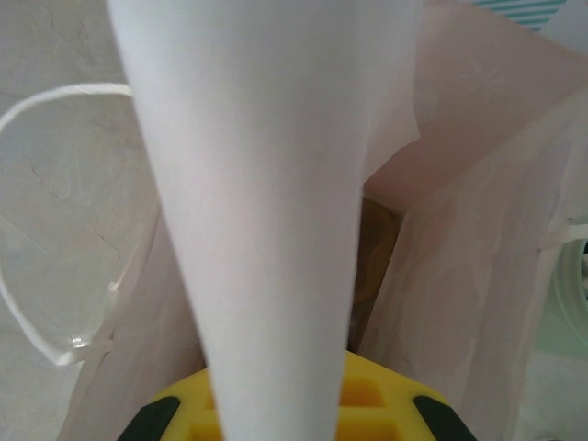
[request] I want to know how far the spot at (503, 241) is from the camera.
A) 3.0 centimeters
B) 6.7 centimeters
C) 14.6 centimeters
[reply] C
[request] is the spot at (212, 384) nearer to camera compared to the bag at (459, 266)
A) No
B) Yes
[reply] B
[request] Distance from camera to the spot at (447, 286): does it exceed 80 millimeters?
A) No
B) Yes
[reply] B
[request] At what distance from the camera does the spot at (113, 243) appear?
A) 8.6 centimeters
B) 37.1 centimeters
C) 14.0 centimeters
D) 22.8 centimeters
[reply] B
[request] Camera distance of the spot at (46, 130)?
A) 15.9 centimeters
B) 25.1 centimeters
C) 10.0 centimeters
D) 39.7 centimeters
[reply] D
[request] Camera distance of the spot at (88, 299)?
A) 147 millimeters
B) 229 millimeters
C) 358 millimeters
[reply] C
